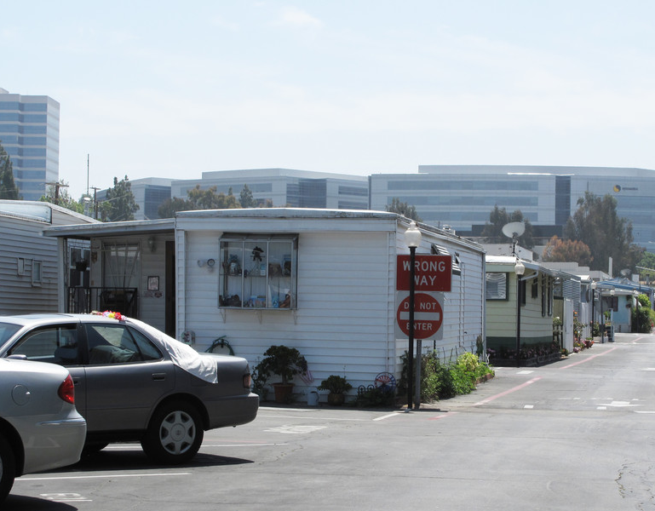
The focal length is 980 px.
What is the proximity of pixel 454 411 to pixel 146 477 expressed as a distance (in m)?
9.13

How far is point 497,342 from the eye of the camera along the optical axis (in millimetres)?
33456

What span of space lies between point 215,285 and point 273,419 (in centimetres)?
460

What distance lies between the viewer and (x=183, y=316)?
782 inches

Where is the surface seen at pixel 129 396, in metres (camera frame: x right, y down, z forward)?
(-2.04, 1.45, 10.05)

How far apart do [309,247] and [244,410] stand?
8.51 m

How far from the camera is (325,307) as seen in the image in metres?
19.1

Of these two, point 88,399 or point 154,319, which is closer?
point 88,399

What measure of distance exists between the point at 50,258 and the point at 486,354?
1260 cm

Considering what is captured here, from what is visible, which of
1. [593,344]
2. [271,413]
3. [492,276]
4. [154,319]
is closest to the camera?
[271,413]

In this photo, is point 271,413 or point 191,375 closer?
point 191,375

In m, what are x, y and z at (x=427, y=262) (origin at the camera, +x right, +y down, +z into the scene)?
(1.87, 0.14, 18.32)

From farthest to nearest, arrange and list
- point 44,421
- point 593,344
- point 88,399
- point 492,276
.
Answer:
point 593,344 > point 492,276 > point 88,399 > point 44,421

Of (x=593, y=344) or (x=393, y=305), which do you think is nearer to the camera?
(x=393, y=305)

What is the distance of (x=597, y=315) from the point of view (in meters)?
65.9

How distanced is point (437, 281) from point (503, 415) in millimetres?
2766

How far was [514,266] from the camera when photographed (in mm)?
32154

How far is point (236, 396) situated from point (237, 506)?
110 inches

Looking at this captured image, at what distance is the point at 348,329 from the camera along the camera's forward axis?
18.9 m

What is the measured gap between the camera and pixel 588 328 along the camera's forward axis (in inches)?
2085

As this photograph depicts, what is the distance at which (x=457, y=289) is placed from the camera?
2447 centimetres

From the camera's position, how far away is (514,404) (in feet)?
64.0

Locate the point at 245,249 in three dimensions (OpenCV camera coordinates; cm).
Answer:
(-162, -11, 1940)
